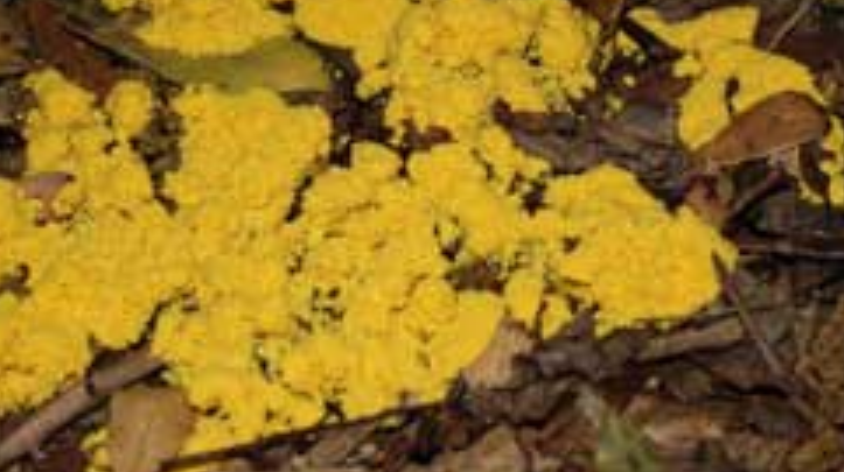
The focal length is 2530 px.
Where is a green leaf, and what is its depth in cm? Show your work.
Pixel: (222, 71)
Opposite edges: (71, 22), (327, 78)
Size in the image = √((327 - 71)² + (78 - 22)²) = 262 px
Physical size ≈ 7.4 cm
Distance = focal length × physical size / size in the image = 2530 × 7.4 / 262 = 71.5 cm
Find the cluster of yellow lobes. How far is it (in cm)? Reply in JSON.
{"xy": [299, 197], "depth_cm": 69.3}
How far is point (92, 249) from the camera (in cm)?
68.3
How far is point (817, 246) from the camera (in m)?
0.686
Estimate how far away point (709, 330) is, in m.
0.672
